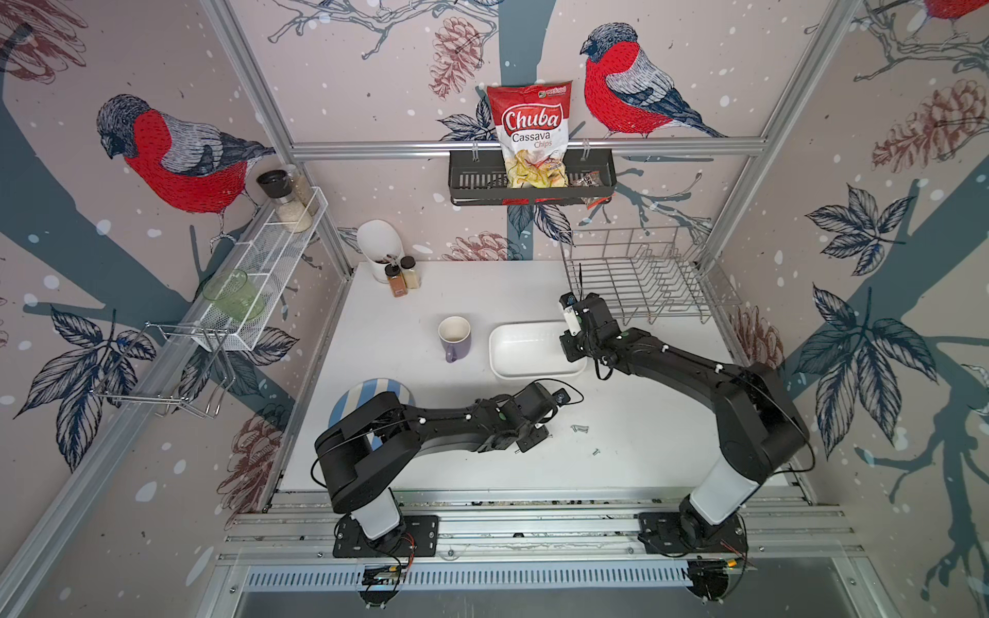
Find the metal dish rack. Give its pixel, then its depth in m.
(653, 275), 1.129 m
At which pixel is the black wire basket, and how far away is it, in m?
(475, 179), 0.952 m
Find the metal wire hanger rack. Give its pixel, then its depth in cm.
(188, 367), 68.1 cm
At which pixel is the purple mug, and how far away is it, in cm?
(454, 331), 98.8 cm
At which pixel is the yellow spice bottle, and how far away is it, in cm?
(413, 279), 114.7 cm
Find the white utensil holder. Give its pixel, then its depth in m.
(382, 243), 1.129 m
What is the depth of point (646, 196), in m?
1.121
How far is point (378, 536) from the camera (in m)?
0.621
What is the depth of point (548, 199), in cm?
90.7
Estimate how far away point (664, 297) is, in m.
1.087
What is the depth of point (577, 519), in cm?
78.0
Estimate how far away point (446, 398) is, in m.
0.945
